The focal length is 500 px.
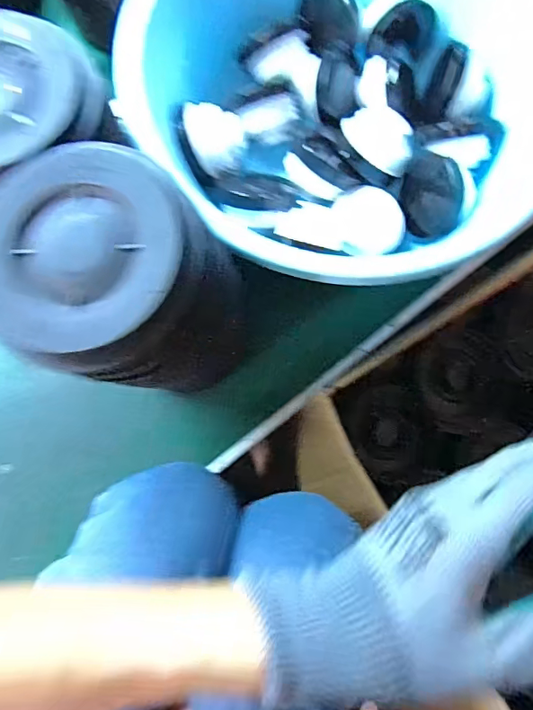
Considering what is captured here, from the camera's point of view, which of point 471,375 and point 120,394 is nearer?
point 120,394

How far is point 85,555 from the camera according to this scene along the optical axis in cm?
35.6

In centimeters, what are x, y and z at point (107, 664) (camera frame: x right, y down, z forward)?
(-6.9, 13.3, 23.1)

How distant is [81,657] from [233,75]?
492mm

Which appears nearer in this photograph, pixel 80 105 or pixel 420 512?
pixel 420 512

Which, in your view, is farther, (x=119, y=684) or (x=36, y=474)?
(x=36, y=474)

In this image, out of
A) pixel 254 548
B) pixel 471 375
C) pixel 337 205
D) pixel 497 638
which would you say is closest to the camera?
pixel 497 638

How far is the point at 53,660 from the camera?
0.229 m

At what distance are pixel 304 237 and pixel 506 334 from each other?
353 millimetres

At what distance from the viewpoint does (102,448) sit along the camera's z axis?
0.485 metres

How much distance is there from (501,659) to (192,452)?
320mm

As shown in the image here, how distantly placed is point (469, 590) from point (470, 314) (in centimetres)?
50.2

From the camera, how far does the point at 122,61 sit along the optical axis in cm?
40.0

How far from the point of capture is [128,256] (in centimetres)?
25.2

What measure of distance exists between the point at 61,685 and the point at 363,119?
0.465m

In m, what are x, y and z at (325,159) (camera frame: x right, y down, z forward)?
(0.057, -0.186, 0.460)

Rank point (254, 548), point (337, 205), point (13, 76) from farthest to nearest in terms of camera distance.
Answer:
point (337, 205), point (254, 548), point (13, 76)

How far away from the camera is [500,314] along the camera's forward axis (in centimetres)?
64.8

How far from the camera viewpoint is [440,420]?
67.4cm

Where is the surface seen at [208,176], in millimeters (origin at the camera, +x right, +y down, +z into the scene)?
(-54, -166, 455)

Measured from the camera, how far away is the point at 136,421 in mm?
483

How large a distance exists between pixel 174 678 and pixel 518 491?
0.570 feet

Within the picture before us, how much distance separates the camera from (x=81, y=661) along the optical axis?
22.9 cm
